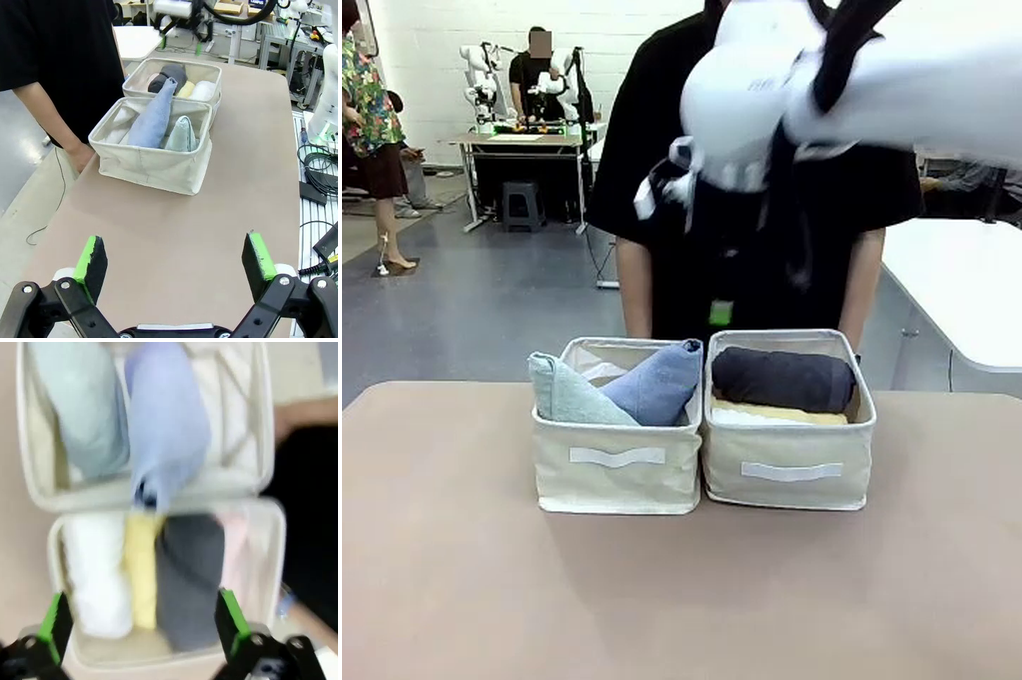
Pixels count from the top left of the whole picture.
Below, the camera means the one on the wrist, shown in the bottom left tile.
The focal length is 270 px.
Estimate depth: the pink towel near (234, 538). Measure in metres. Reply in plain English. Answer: From where the picture was taken, the pink towel near (234, 538) is about 0.355 metres away.
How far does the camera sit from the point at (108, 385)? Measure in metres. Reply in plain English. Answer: The depth of the point at (108, 385) is 0.274 metres.
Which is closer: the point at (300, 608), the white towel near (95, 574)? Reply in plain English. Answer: Out of the point at (300, 608) and the white towel near (95, 574), closest to the camera is the white towel near (95, 574).
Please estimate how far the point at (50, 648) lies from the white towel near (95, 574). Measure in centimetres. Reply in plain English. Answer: Measured point to point, the point at (50, 648) and the white towel near (95, 574) are 22.8 centimetres apart.
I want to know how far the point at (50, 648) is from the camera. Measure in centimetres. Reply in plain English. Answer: The distance from the camera to the point at (50, 648) is 8.7 centimetres.
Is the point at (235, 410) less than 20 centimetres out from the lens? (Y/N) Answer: N
